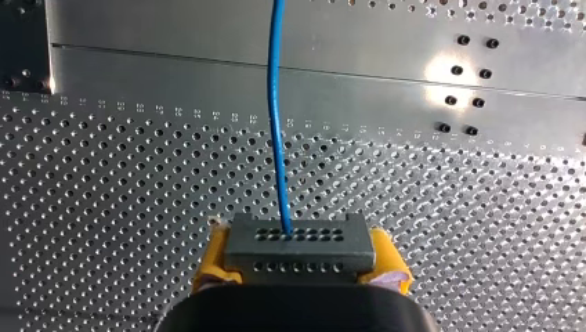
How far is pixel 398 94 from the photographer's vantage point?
441 millimetres

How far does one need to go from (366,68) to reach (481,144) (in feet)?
0.503

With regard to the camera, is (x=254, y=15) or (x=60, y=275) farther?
(x=60, y=275)

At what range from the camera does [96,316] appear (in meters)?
0.523

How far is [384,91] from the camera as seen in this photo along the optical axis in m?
0.440

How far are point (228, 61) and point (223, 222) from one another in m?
0.180

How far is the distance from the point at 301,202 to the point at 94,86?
253mm

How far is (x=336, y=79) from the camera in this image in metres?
0.435

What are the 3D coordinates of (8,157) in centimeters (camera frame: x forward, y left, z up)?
(45.8, 31.3, 2.3)

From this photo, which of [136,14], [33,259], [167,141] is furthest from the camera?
[33,259]

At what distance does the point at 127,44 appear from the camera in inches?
16.66

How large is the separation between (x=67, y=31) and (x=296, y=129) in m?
0.251

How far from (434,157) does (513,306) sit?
22.6cm

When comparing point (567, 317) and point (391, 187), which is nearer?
point (391, 187)

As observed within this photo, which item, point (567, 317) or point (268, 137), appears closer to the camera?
point (268, 137)

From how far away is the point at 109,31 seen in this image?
1.375 feet

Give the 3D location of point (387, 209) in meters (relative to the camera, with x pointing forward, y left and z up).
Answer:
(0.481, -0.108, -0.037)

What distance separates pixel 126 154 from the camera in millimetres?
458

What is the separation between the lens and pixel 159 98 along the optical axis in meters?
0.440

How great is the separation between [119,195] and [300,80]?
0.789 feet

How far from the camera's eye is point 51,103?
1.446ft

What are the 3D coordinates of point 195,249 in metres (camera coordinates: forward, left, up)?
(0.498, 0.118, -0.086)

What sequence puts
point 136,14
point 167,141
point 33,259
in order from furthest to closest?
point 33,259
point 167,141
point 136,14
